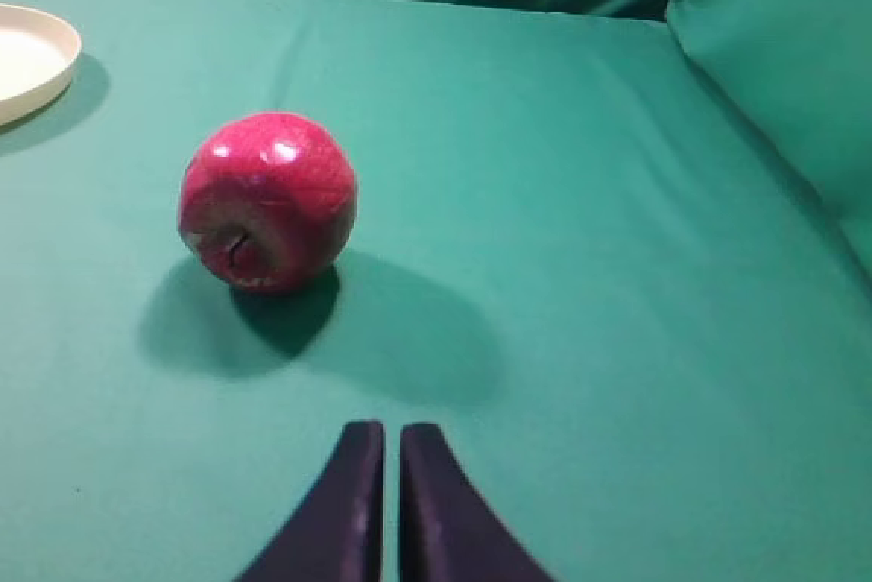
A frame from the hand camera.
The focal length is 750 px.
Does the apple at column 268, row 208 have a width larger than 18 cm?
no
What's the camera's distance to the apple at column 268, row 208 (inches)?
It's roughly 11.8 in from the lens.
